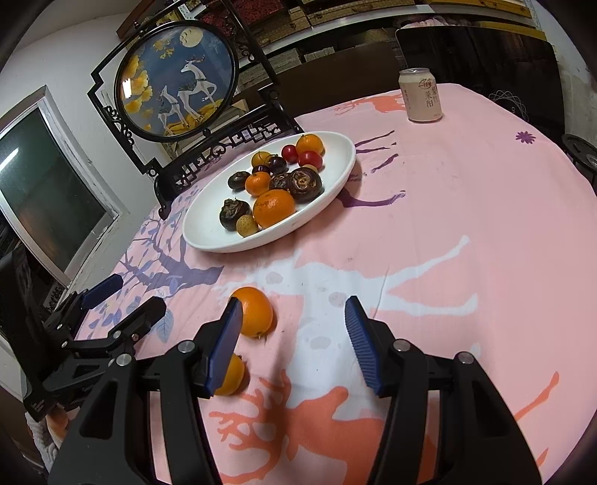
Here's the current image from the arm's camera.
Who's closer to the camera, the point at (288,294) or the point at (183,352)?
=> The point at (183,352).
the depth at the point at (145,162)? I need it in cm.
=> Roughly 119.6 cm.
how far past the point at (199,189) is the point at (111,216), depth-wise
I need it in cm.
=> Roughly 62.9 cm.
At what distance from the camera does the point at (137,104) appear? I need it in cm.
=> Roughly 36.5 cm.
The point at (291,52) — depth? I need it in cm.
=> Roughly 87.2 cm.
If I drew a straight line from the point at (199,189) to the point at (145,162), how long would it be? I need it in cm.
=> Roughly 112.8 cm.
